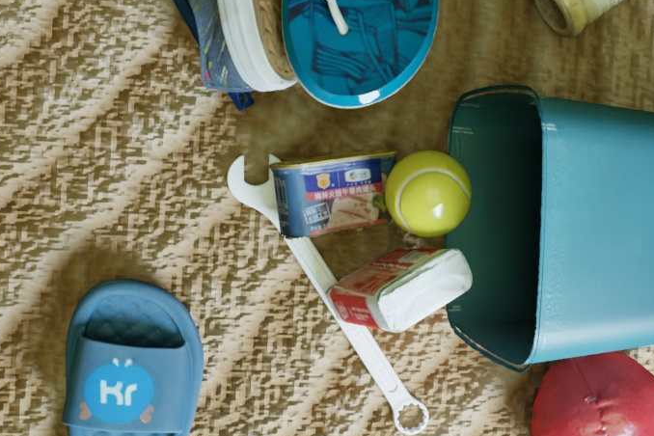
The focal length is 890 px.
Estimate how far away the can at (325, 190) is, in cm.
69.2
